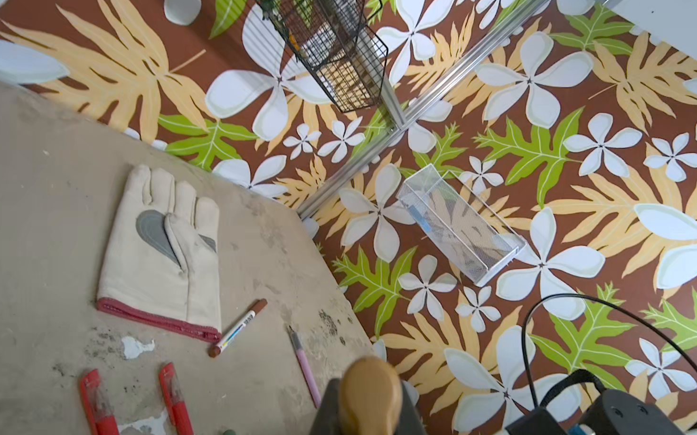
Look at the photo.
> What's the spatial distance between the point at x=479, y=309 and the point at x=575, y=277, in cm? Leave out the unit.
20.9
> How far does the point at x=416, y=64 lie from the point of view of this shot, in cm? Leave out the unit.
78.1
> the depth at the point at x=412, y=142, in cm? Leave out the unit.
89.6
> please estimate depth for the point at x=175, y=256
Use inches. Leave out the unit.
15.8
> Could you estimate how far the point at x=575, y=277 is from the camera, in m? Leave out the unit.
0.659
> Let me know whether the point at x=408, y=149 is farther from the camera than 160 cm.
no
